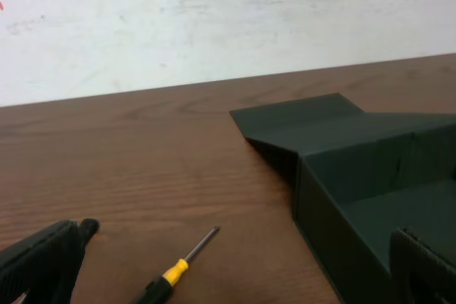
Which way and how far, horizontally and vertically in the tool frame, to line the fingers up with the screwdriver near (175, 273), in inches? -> Move the gripper 2.0 in left and 6.0 in down.
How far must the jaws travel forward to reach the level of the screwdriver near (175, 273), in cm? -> About 11.3 cm.
